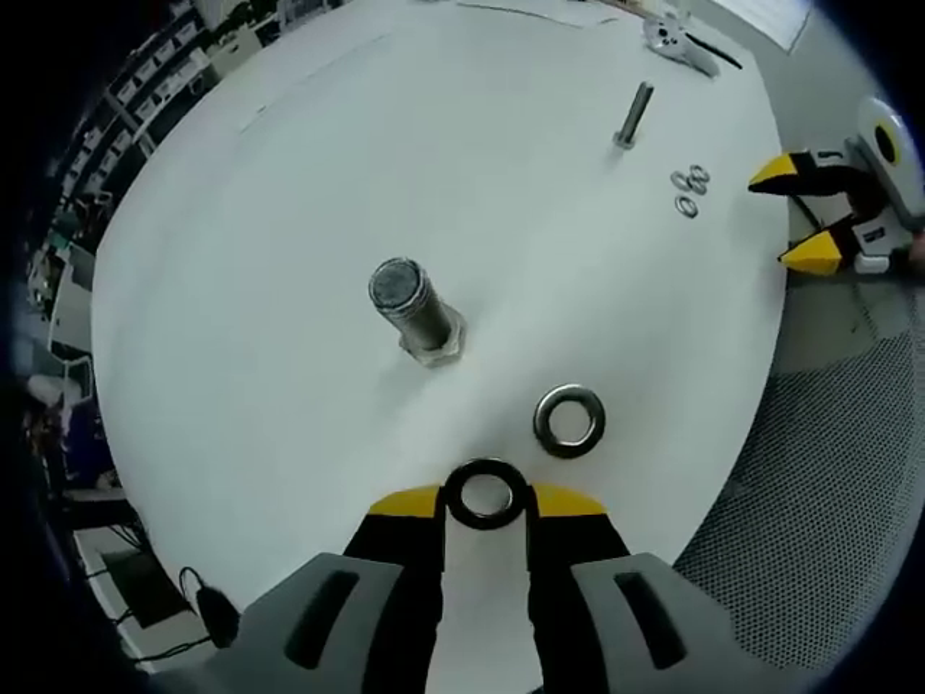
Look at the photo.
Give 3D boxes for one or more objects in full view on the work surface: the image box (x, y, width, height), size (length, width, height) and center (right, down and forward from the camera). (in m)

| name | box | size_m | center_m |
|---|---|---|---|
| large metal bolt | [369, 257, 95, 109] | [0.024, 0.023, 0.069] | [-0.014, -0.009, 0.122] |

